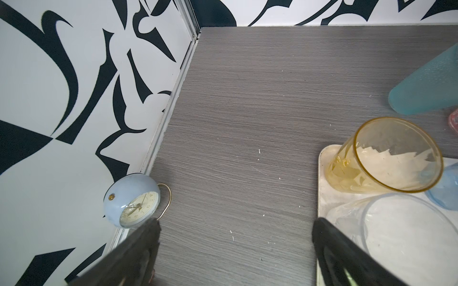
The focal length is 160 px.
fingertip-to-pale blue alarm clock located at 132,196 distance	0.242 metres
